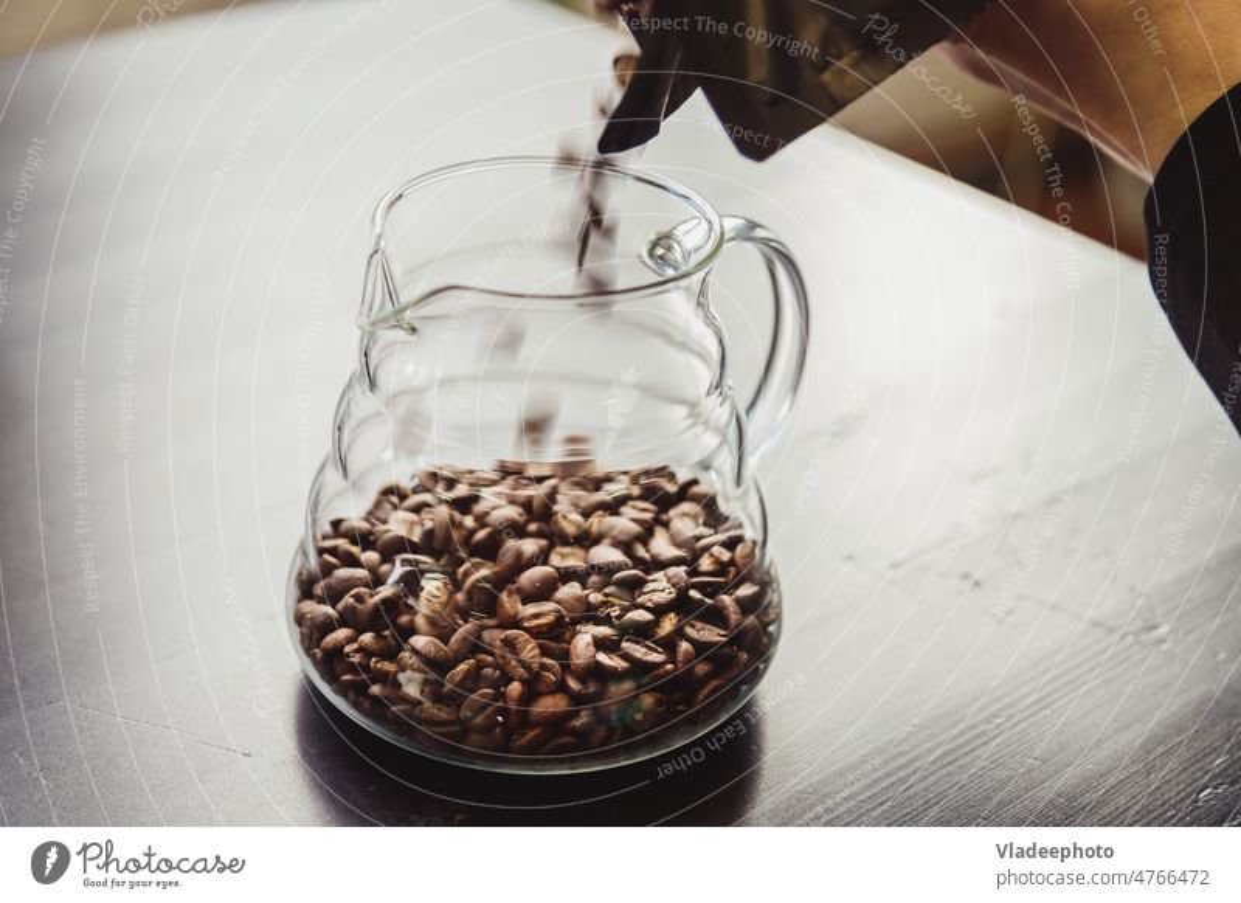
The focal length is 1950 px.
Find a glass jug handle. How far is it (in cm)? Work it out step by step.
Pixel: (781, 334)
Edges: (765, 228), (768, 449)
Size in pixels = sqrt((768 - 765)**2 + (449 - 228)**2) = 221 px
True size ~ 5.7 cm
Distance from the camera = focal length * true size / size in pixels = 1950 * 5.7 / 221 = 50.3 cm
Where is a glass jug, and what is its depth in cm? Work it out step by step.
Pixel: (545, 473)
Edges: (508, 767), (587, 162)
Size in pixels = sqrt((587 - 508)**2 + (767 - 162)**2) = 610 px
True size ~ 14.6 cm
Distance from the camera = focal length * true size / size in pixels = 1950 * 14.6 / 610 = 46.7 cm
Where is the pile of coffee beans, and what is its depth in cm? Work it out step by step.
Pixel: (535, 607)
Edges: (298, 612), (773, 602)
Size in pixels = sqrt((773 - 298)**2 + (612 - 602)**2) = 475 px
True size ~ 11.0 cm
Distance from the camera = focal length * true size / size in pixels = 1950 * 11.0 / 475 = 45.2 cm
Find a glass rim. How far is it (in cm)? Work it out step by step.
Pixel: (566, 163)
Edges: (387, 194), (722, 235)
Size in pixels = sqrt((722 - 387)**2 + (235 - 194)**2) = 337 px
True size ~ 8.0 cm
Distance from the camera = focal length * true size / size in pixels = 1950 * 8.0 / 337 = 46.3 cm
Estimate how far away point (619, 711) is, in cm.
43.8
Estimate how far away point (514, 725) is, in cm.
43.7
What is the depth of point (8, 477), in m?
0.54
